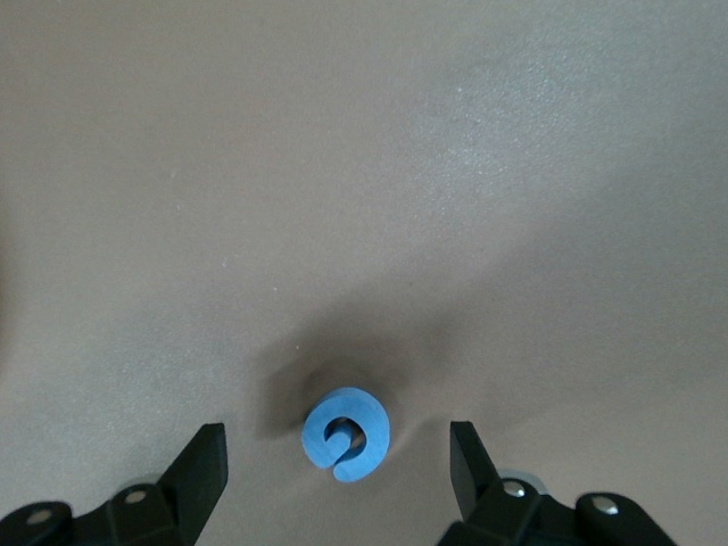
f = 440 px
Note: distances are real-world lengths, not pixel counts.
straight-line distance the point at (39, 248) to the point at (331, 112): 5.0 inches
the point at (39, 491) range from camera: 6.9 inches
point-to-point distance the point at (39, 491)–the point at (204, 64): 7.1 inches
